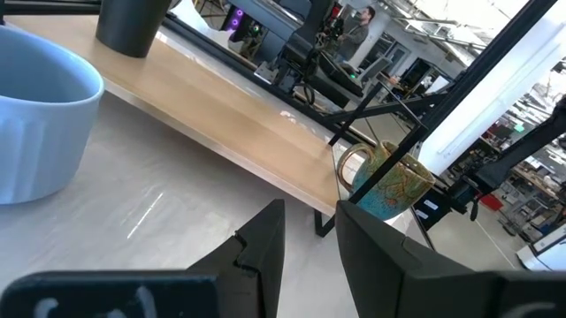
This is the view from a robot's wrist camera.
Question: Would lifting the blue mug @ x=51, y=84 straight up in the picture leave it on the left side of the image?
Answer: yes

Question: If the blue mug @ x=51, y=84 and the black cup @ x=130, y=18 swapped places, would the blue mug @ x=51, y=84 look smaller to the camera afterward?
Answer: yes

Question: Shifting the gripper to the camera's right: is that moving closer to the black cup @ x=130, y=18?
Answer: no

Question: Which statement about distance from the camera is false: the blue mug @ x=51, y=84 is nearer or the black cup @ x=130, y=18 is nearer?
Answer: the black cup is nearer

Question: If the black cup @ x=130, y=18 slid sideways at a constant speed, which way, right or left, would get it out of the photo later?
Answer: right

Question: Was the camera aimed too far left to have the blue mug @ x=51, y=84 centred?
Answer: no

